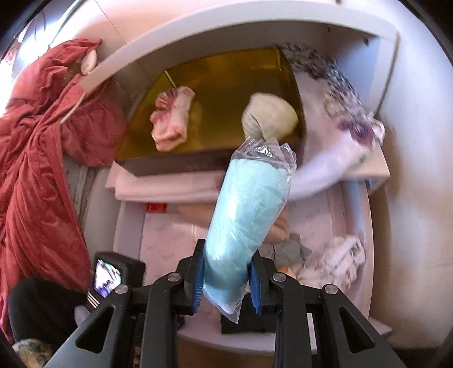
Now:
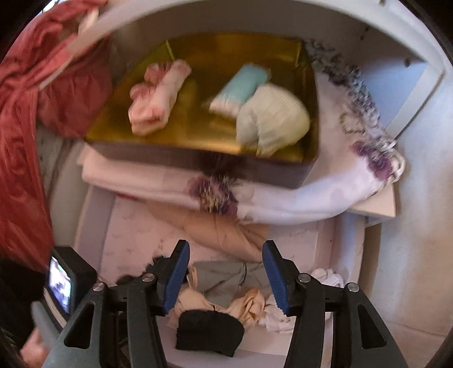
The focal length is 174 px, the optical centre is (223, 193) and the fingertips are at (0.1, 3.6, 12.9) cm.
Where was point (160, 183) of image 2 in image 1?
[190, 185]
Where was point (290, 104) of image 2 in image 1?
[278, 103]
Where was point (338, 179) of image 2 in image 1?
[330, 152]
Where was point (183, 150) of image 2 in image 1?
[204, 155]
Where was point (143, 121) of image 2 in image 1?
[166, 139]
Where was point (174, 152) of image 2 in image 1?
[197, 158]
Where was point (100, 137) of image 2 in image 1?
[128, 158]
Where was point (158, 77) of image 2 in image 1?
[169, 103]
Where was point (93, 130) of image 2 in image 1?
[121, 153]
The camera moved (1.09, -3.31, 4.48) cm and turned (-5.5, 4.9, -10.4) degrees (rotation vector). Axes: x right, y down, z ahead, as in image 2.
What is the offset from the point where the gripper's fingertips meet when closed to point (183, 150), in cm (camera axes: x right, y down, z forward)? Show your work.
In image 1: (204, 155)
Lens distortion: small
Without the rotation = (204, 155) rotated by (5.5, -4.9, 10.4) degrees = (197, 132)
Parallax in y = 132 - 150 = -18 px
Pixels from centre = 132 - 193 = -61 px
Depth = (focal length · move down - pixels from centre · move ahead) / parallax = (174 · (-3.31) - (-61) · 4.48) / (-18) = (-575.94 - (-273.28)) / (-18) = -302.66 / (-18) = 16.8 cm
Right of the camera ≈ -4.0 cm
Down from the camera ≈ -4.3 cm
From the fingertips = (right, down, depth) - fingertips = (-4.0, -4.3, 16.8) - (0.1, 3.6, 12.9) = (-4.1, -7.9, 3.9) cm
Between the fingers? no
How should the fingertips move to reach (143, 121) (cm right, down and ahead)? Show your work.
In image 1: (166, 139)
Lens distortion: too large to triangulate
Depth by eye ≈ 18.7 cm
Right of the camera ≈ -10.0 cm
Down from the camera ≈ -9.0 cm
From the fingertips = (right, down, depth) - fingertips = (-10.0, -9.0, 18.7) - (0.1, 3.6, 12.9) = (-10.1, -12.6, 5.8) cm
Between the fingers? no
